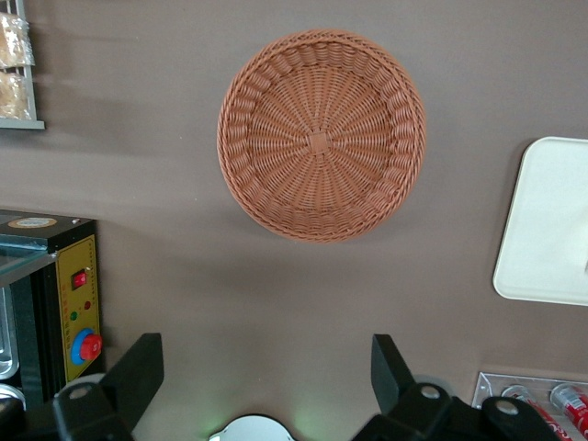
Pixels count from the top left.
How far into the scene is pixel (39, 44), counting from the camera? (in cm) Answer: approximately 53.5 cm
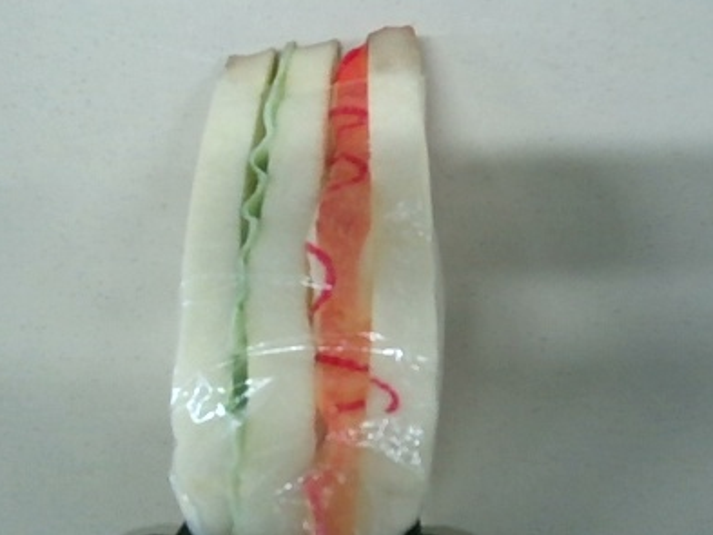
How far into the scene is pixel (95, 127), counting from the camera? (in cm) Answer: approximately 18.1 cm
